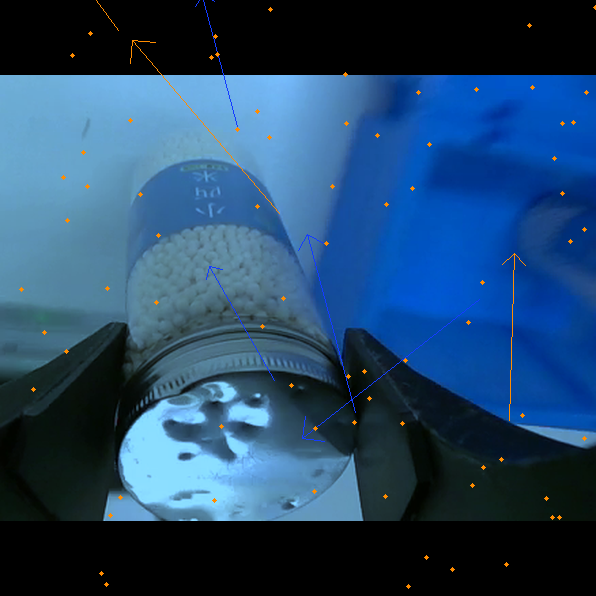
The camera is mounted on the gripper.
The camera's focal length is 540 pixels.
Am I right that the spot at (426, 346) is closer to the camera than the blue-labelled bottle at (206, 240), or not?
Nope
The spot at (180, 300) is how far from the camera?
Its depth is about 0.131 metres.
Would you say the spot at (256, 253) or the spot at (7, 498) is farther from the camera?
The more distant is the spot at (256, 253).
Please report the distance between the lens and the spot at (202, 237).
Approximately 0.150 metres.
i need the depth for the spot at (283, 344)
That's 0.117 metres.
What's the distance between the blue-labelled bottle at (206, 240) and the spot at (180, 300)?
It's about 0.024 metres.
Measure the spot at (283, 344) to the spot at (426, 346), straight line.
Approximately 0.253 metres.
